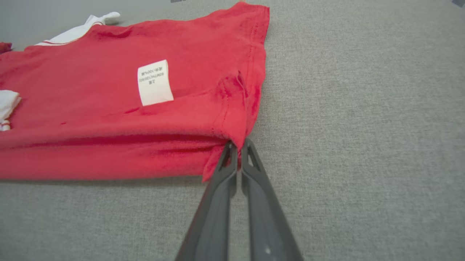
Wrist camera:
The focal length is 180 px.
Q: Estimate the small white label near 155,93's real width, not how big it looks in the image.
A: Approximately 2.5 centimetres
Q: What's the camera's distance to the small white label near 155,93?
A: Approximately 14.2 centimetres
